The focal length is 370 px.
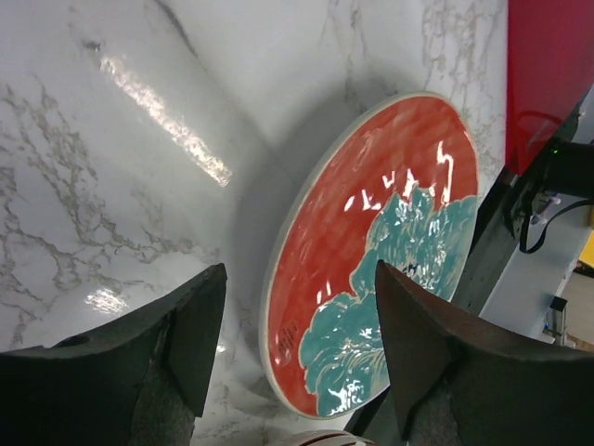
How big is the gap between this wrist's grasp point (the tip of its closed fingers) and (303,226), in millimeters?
32

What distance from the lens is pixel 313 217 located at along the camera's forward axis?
184 millimetres

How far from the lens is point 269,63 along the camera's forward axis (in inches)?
6.43

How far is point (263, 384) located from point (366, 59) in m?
0.202

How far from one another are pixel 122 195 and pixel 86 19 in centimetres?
5.9

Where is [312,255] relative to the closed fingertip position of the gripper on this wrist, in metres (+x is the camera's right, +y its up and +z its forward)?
(0.007, 0.001, 0.050)

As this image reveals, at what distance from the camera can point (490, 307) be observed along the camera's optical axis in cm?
48.9

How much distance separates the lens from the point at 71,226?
0.129m

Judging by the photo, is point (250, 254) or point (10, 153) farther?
point (250, 254)

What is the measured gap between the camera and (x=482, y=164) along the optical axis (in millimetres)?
348

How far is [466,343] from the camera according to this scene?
6.7 cm

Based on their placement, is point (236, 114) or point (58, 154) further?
point (236, 114)

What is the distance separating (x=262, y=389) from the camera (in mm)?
227

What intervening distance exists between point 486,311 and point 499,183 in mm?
187

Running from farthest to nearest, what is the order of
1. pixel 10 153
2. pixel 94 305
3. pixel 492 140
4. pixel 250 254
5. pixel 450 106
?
1. pixel 492 140
2. pixel 450 106
3. pixel 250 254
4. pixel 94 305
5. pixel 10 153

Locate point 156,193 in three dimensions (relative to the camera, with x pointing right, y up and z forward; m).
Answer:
(-0.059, 0.012, 0.146)

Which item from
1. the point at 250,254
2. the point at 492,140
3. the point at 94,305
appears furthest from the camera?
the point at 492,140

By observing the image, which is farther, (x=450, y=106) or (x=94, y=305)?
(x=450, y=106)

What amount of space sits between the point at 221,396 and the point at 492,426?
0.175 m

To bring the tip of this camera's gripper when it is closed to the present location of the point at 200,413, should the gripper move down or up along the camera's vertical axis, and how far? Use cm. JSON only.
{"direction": "down", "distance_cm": 4.1}

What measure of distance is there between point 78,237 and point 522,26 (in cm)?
37.2

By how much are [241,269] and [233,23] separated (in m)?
0.113

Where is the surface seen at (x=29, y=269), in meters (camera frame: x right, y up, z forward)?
(-0.094, -0.016, 0.124)

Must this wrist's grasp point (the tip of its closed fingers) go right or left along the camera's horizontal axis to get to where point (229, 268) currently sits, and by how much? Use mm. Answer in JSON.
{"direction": "left", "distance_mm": 35}

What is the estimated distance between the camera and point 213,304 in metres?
0.128

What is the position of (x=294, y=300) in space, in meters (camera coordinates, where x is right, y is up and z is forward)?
(-0.004, -0.041, 0.195)

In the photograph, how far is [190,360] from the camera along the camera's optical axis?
0.103 meters
